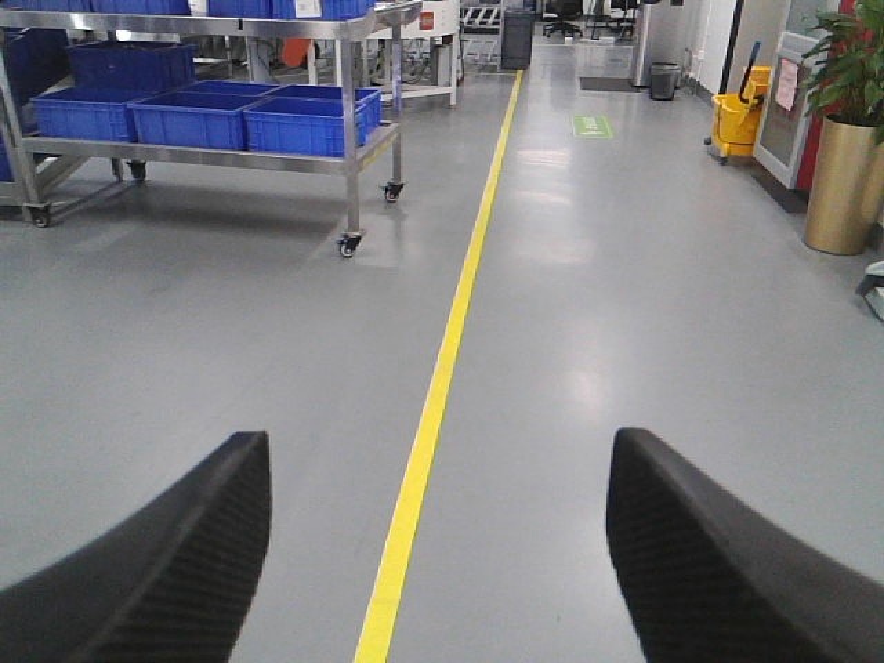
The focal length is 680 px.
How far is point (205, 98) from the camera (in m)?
3.047
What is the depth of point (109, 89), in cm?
308.4
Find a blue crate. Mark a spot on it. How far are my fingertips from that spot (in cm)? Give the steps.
Where the fingertips would meet: at (442, 480), depth ≈ 12.0 cm
Blue crate: at (176, 118), depth ≈ 275.7 cm
Forward = object depth − fingertip depth = 275.7 − 12.0 = 263.7 cm
Right of the fingertips ≈ -106.5 cm
Down from the fingertips ≈ -80.4 cm
Total distance = √(forward² + right² + down²) = √(263.7² + (-106.5)² + (-80.4)²) = 295.5 cm
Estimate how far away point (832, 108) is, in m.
3.029
